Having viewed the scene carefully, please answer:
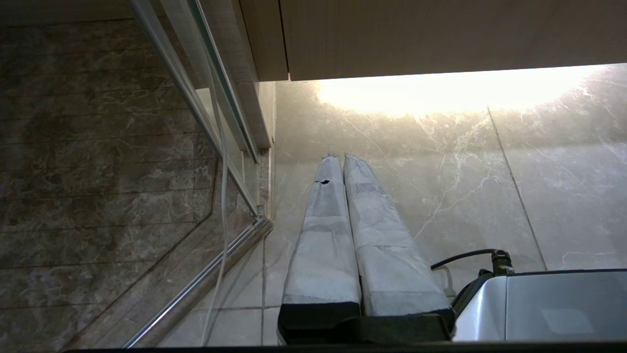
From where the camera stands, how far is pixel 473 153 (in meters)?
0.697

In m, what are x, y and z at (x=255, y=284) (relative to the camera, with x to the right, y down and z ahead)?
(-0.099, 0.181, 0.567)

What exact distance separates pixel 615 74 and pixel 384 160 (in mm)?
696

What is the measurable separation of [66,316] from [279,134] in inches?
19.81

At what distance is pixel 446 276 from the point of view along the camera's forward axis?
1.922 ft

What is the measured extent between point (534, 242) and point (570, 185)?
174 mm

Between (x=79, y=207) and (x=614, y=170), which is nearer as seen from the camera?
(x=79, y=207)

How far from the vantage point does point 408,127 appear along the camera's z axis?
723 millimetres

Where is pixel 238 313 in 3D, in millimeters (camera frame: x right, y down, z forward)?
(-124, 222, 542)

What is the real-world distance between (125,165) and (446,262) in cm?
66.3

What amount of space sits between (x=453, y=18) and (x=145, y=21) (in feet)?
1.402

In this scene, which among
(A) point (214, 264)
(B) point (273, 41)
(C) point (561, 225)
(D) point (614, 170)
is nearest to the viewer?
(B) point (273, 41)

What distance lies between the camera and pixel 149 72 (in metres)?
0.767

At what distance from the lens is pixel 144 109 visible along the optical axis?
72.1 centimetres

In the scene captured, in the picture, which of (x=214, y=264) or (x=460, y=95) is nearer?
(x=214, y=264)

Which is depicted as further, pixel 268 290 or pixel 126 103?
pixel 126 103

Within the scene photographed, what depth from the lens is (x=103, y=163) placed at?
0.655 meters

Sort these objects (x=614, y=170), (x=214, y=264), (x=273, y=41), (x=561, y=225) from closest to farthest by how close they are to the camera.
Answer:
1. (x=273, y=41)
2. (x=214, y=264)
3. (x=561, y=225)
4. (x=614, y=170)

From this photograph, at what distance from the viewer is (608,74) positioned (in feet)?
2.718

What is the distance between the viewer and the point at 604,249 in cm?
59.5

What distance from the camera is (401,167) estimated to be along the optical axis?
0.679m

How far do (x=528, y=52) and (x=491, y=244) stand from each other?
0.347 metres

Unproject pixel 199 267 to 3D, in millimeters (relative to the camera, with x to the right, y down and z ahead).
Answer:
(-196, 148, 555)
